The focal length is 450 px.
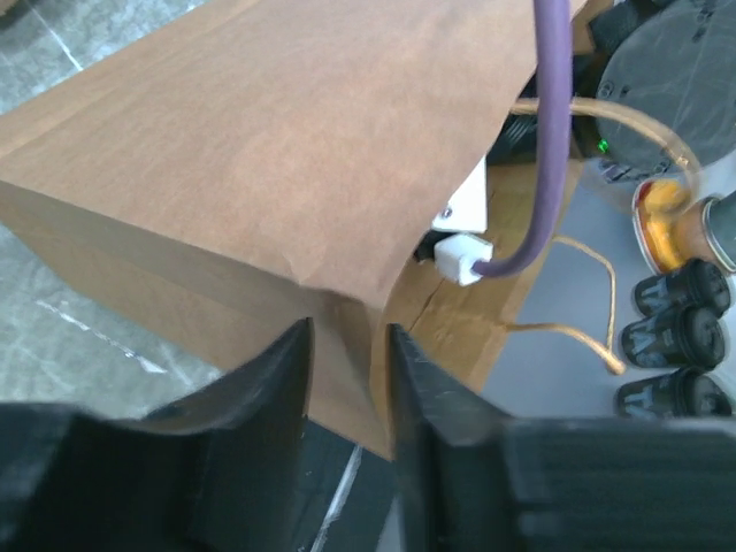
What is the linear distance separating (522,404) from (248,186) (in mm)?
466

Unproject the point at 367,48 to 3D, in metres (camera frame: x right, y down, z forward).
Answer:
(0.000, -0.097, 0.189)

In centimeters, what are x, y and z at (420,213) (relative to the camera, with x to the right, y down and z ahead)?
(1.7, -2.0, 13.8)

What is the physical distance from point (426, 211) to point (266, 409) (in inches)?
3.19

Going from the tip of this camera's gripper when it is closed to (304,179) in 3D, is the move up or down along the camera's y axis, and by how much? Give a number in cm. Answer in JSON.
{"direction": "up", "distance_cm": 5.1}

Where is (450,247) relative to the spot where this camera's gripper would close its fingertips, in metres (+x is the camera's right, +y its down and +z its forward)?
(0.042, -0.031, 0.044)

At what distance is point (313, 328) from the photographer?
0.471 ft

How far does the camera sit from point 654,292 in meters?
0.649

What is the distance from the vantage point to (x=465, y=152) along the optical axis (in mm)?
150

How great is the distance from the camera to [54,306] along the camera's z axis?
1.096ft

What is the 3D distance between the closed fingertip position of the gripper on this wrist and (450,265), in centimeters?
6.5

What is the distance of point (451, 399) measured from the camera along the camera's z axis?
0.085 m

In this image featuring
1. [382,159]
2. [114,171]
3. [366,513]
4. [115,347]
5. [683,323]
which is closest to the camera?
[382,159]

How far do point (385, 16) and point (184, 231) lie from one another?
14.0cm

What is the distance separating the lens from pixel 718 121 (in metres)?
0.156

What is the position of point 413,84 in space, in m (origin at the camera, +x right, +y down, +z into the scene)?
(0.018, -0.074, 0.170)

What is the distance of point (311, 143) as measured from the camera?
0.522 ft

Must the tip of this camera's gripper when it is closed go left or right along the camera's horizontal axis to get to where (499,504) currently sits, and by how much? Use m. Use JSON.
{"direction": "right", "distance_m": 0.016}

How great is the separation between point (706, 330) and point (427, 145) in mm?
588

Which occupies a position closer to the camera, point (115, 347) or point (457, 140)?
point (457, 140)

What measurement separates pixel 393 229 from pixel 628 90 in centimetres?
10.4

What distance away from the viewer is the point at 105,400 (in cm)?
33.3

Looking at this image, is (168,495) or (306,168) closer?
(168,495)

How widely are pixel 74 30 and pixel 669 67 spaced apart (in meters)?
0.468

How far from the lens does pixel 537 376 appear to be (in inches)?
21.48

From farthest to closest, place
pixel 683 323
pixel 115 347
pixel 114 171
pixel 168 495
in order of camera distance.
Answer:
pixel 683 323 > pixel 115 347 > pixel 114 171 > pixel 168 495
